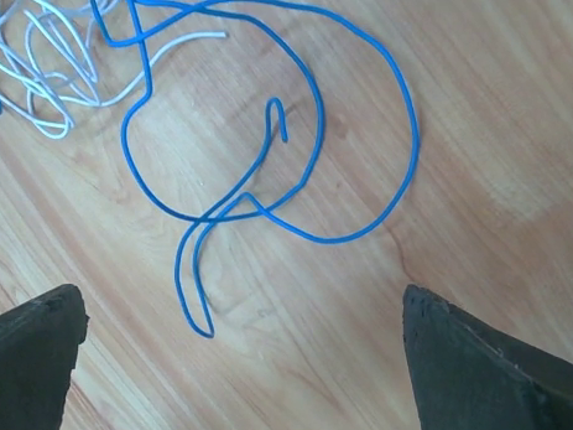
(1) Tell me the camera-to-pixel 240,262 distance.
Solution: 22.5 cm
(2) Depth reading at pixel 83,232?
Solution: 24.8 cm
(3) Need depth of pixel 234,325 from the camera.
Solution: 23.3 cm
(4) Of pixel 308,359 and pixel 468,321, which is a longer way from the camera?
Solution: pixel 308,359
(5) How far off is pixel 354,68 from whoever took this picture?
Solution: 19.3 cm
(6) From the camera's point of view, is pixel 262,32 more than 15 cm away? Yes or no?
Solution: yes
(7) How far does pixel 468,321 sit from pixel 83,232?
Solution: 19.1 cm
